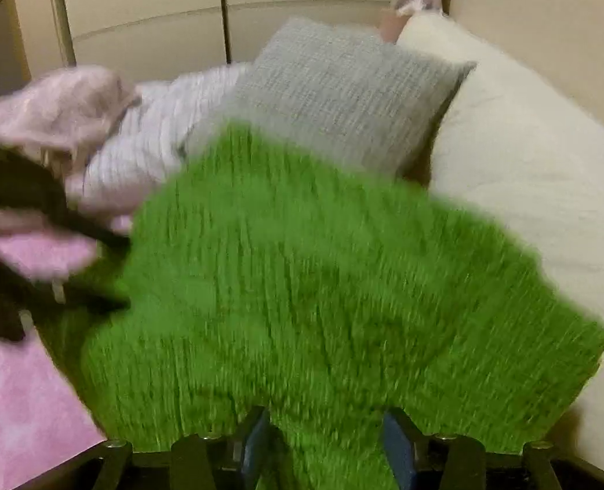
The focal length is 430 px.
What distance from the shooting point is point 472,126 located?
57.8 cm

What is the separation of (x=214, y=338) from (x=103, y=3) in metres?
2.373

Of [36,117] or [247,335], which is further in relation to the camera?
[36,117]

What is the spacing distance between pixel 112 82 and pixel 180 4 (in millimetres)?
1211

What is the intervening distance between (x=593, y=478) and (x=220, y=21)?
229.8 cm

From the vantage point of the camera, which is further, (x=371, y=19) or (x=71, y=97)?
(x=371, y=19)

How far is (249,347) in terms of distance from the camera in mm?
159

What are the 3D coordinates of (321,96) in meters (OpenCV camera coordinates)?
(0.031, -0.255, 0.709)

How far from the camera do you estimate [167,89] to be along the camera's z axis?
3.997 feet

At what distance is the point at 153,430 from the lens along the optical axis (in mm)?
144

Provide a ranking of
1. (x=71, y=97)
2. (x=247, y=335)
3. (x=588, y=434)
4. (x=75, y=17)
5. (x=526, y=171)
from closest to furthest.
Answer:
(x=247, y=335) < (x=588, y=434) < (x=526, y=171) < (x=71, y=97) < (x=75, y=17)

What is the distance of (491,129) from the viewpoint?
537mm

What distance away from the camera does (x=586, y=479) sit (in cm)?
6.3

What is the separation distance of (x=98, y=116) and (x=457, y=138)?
0.821 meters

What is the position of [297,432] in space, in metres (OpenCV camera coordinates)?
(-0.002, 0.060, 0.130)

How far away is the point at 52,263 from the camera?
30.34 inches

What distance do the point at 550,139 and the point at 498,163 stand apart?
7.6 cm

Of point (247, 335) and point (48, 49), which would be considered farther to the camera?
point (48, 49)

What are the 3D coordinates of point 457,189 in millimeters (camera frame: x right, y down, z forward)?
(206, -79, 555)

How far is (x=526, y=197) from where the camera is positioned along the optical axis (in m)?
0.410

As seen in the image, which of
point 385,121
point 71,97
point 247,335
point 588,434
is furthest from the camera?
point 71,97

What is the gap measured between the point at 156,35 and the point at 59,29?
1.909ft

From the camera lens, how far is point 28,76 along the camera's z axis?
199.9 cm
